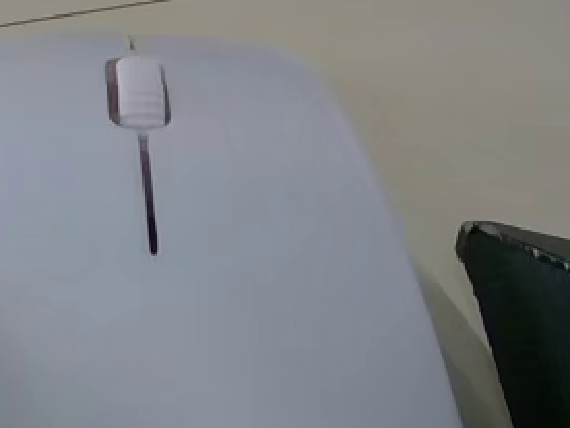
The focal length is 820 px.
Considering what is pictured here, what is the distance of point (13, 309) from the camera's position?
0.249 feet

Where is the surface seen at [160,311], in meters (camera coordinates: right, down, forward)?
(-0.012, 0.010, 0.079)

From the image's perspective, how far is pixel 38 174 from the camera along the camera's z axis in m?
0.090

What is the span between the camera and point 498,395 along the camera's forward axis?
10.1 centimetres

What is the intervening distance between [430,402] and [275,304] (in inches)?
0.67

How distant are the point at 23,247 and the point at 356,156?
43mm

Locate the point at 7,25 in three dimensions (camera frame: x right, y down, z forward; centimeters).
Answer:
(-5.1, -3.4, 14.1)

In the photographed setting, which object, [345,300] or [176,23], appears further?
[176,23]

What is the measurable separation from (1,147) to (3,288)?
2.3 centimetres

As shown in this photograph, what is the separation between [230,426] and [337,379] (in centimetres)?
1.2

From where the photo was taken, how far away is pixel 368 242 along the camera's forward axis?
9.2 centimetres

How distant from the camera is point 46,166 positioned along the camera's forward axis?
0.091 meters

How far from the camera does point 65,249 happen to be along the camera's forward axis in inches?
3.22

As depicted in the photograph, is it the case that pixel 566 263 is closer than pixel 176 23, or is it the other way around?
pixel 566 263

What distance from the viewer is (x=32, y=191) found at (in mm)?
87

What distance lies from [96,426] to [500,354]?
0.164 feet

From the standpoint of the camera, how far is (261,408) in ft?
0.249

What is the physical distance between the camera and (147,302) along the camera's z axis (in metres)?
0.080

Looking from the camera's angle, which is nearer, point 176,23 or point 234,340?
point 234,340

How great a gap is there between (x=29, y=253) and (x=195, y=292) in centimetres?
1.7

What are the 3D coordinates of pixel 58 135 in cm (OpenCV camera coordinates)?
(-2.7, -0.9, 9.5)
